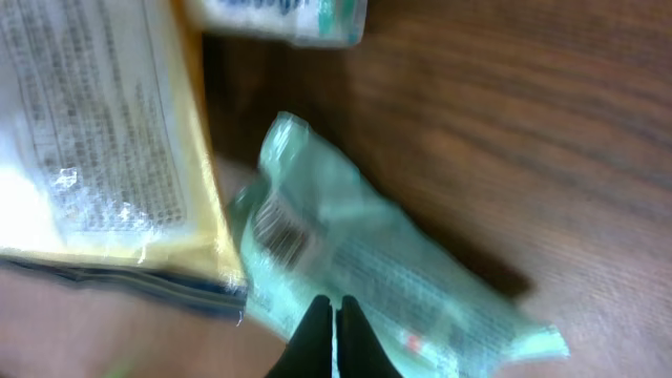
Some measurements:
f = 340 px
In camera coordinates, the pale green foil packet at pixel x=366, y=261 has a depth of 12.5 cm.
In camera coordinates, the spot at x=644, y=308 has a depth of 12.5 cm.
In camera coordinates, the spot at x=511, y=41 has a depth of 10.6 cm.
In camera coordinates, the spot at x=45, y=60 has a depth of 9.8 cm.
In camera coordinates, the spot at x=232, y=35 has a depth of 12.7 cm.
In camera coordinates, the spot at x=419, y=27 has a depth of 11.1 cm.
